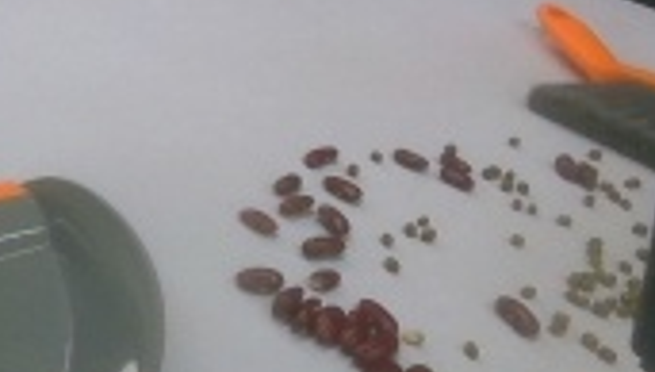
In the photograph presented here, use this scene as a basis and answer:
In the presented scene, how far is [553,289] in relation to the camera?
1.018ft

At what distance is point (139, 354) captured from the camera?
0.199 m

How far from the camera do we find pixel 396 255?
0.306 m

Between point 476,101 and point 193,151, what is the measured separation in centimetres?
17.1

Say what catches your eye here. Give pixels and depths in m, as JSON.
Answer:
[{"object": "beans", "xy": [365, 316], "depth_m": 0.267}]

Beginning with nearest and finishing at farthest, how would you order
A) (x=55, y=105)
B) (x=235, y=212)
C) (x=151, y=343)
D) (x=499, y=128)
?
(x=151, y=343)
(x=235, y=212)
(x=55, y=105)
(x=499, y=128)

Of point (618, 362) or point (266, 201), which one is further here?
point (266, 201)

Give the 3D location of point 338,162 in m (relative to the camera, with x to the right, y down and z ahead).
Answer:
(0.003, -0.010, 0.354)

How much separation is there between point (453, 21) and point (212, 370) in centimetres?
37.4

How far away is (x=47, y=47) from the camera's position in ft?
1.276

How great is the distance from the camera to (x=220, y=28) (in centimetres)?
45.7

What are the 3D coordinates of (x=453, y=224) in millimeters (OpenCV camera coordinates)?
(46, 14, 332)

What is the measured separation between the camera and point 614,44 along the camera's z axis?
1.879 feet

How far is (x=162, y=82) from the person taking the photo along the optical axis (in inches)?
15.11

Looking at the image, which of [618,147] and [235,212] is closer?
[235,212]

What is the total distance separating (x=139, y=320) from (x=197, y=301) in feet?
0.169

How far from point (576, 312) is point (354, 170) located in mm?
100

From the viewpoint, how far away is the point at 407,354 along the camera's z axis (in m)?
0.260
